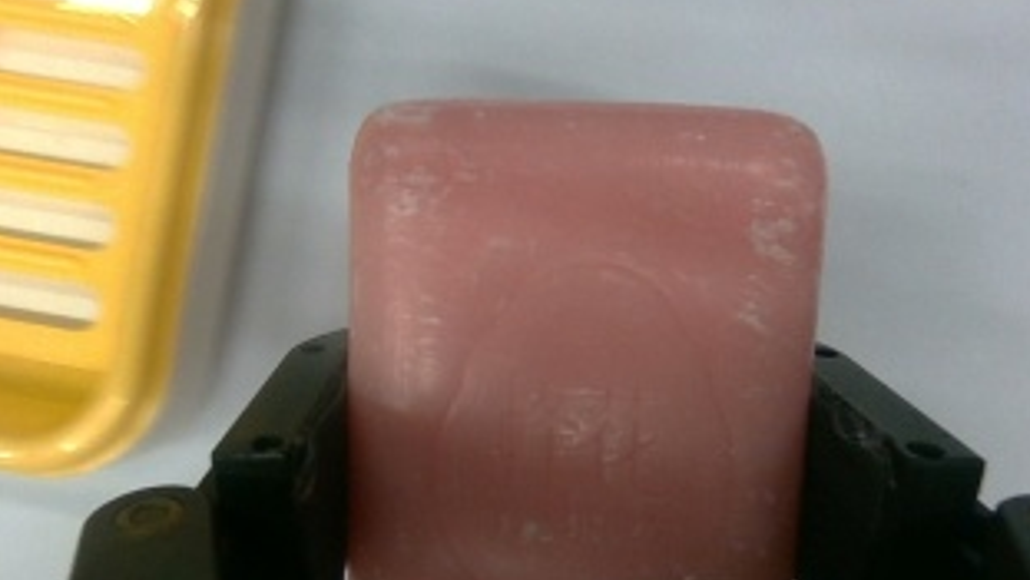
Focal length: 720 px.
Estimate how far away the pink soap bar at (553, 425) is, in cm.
7.2
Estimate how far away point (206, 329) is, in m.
0.163
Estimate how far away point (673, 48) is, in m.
0.163
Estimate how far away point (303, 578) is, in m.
0.069
